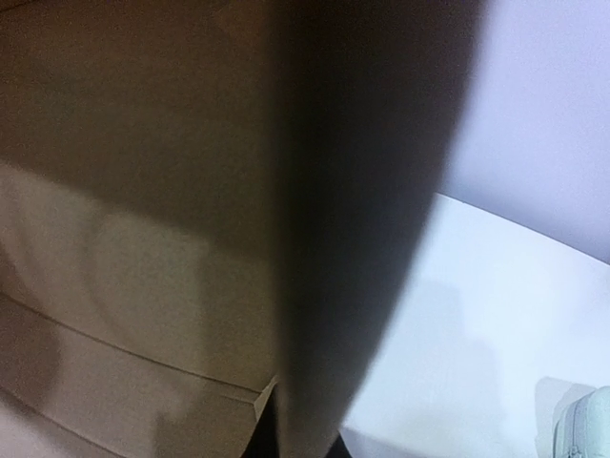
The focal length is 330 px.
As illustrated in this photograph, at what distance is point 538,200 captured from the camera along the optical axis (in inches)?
15.00

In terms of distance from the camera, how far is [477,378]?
0.614 ft

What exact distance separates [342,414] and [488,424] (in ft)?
0.328

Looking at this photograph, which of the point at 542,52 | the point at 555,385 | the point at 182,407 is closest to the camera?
the point at 182,407

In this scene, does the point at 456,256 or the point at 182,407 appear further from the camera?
the point at 456,256

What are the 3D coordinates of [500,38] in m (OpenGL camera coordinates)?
(0.247, 0.231, -0.294)

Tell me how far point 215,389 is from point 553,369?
0.258 meters

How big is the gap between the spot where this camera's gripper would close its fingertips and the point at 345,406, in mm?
92

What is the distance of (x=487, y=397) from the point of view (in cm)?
17.5

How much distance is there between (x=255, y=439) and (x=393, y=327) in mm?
173

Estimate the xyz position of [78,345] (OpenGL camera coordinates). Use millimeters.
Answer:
(-128, -68, -154)

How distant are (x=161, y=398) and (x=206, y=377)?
2.8cm

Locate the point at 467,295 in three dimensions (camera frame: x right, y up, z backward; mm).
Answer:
(148, -57, -252)

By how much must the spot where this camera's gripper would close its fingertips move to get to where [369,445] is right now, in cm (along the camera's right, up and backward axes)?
(3.9, -6.5, -5.5)

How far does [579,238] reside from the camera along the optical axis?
0.381m

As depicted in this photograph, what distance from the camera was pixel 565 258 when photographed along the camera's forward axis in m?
0.326

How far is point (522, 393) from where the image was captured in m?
0.176

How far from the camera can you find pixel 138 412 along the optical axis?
5.53 inches

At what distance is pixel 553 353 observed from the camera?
20.6cm

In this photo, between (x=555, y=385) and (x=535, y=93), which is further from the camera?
(x=535, y=93)

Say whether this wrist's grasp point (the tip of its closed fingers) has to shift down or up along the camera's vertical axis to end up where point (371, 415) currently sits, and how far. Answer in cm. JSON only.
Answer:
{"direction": "down", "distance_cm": 5.4}

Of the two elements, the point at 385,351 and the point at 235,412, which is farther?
the point at 385,351

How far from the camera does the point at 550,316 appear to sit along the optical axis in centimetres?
24.1

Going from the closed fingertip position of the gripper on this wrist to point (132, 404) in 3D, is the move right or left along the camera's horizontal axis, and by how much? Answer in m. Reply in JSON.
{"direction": "left", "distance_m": 0.089}

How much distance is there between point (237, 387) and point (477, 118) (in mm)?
402

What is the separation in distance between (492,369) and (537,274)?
165mm

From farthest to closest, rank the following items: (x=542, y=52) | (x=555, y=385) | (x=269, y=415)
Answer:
(x=542, y=52)
(x=555, y=385)
(x=269, y=415)
